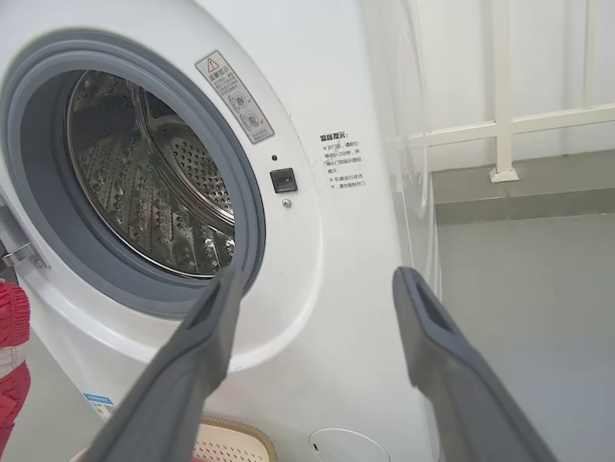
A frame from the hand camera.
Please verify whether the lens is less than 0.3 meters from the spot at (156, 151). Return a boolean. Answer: false
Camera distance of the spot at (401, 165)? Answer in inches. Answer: approximately 11.6 inches
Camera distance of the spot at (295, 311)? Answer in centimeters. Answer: approximately 37.8 centimeters
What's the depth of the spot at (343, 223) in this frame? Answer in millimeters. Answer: approximately 296 millimeters
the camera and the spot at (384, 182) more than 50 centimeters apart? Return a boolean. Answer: false
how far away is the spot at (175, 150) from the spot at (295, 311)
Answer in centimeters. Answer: approximately 44.3 centimeters
